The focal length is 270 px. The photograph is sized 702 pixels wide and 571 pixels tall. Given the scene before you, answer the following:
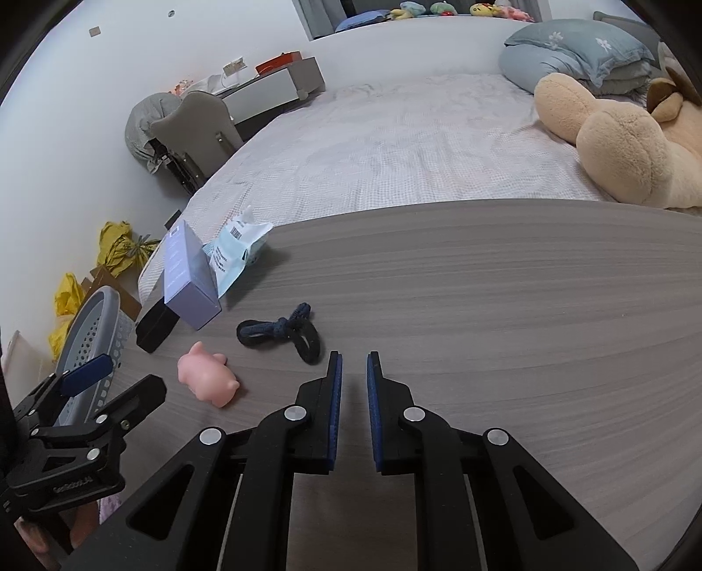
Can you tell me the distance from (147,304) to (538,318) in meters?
0.40

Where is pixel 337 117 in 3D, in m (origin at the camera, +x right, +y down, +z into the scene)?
(-0.055, -0.643, 0.798)

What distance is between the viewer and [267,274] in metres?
0.22

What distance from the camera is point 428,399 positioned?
0.13 m

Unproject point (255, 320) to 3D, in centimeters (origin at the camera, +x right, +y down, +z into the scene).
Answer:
(-7.1, 1.5, 18.9)

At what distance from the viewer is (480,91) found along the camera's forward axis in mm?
729

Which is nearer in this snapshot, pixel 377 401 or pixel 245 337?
pixel 377 401

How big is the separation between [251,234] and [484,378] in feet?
0.63

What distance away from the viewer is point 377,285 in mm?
180

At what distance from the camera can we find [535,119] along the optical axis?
1.630 ft

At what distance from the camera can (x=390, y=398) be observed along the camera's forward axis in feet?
0.29

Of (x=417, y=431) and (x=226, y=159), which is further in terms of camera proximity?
(x=226, y=159)

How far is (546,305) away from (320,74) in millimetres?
1710

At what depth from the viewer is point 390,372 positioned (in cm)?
14.2

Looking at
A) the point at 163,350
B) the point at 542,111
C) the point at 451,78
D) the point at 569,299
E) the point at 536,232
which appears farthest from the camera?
the point at 451,78

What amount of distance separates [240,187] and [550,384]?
0.74 m

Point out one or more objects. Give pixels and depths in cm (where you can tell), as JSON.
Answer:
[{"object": "hair tie", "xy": [280, 335]}, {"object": "pig", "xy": [208, 379], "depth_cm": 14.2}]

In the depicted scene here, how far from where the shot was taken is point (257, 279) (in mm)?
222
